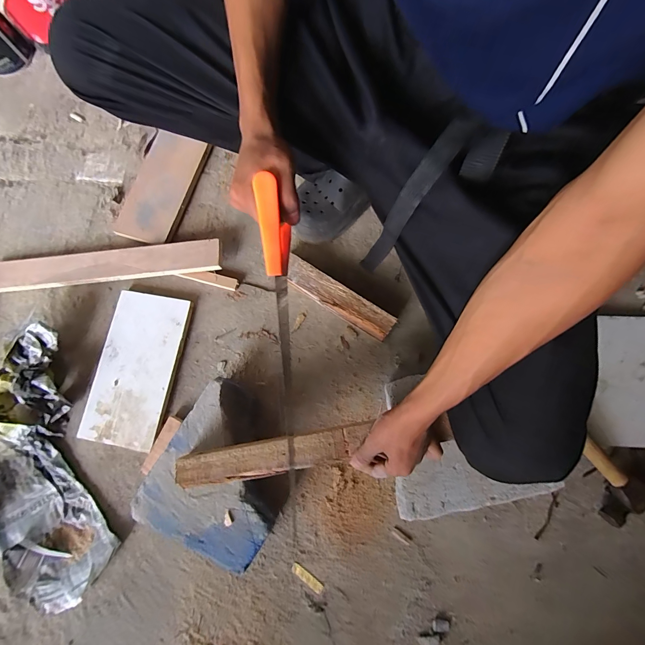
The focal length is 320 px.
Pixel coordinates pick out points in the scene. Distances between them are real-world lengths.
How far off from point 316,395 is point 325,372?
4.5cm

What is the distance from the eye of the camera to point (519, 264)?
259mm

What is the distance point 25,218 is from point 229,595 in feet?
2.695

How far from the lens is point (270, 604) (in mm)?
509

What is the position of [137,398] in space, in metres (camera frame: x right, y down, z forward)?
(-0.327, 0.134, 0.565)

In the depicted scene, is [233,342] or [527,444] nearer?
[527,444]

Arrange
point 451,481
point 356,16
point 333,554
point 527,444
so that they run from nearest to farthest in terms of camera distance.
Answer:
point 527,444
point 356,16
point 451,481
point 333,554

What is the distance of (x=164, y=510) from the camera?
473 mm

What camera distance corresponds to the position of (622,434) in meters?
0.536

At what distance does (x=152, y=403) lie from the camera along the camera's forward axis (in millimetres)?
563

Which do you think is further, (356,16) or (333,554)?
(333,554)

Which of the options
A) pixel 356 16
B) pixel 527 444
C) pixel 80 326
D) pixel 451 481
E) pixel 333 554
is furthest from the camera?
pixel 80 326

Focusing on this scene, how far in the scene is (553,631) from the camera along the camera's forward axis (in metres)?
0.494

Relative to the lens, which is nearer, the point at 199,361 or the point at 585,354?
the point at 585,354

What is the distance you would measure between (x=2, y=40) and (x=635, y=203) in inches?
45.97

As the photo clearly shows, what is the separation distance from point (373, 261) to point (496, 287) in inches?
6.96

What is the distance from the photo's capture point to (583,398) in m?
0.330

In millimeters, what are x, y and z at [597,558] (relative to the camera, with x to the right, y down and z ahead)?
(440, 377, 512)

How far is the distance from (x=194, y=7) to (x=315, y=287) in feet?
1.257

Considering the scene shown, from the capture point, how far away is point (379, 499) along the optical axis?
53.7 centimetres

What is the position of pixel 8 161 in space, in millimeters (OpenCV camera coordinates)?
(-679, -348, 693)

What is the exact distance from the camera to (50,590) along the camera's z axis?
50.7cm

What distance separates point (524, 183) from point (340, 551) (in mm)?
581
